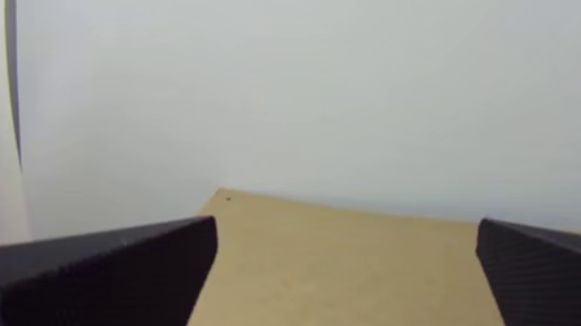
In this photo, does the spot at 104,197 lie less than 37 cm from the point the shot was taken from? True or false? False
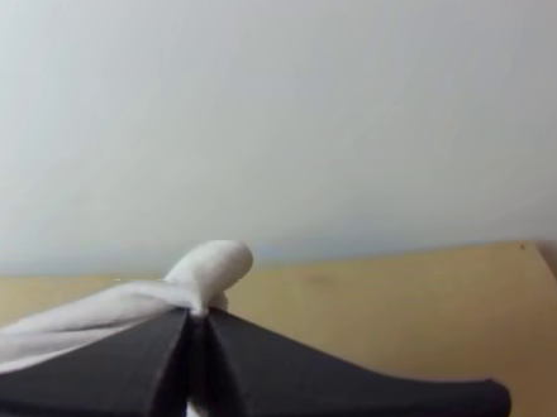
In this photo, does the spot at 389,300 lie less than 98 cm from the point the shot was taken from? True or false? True
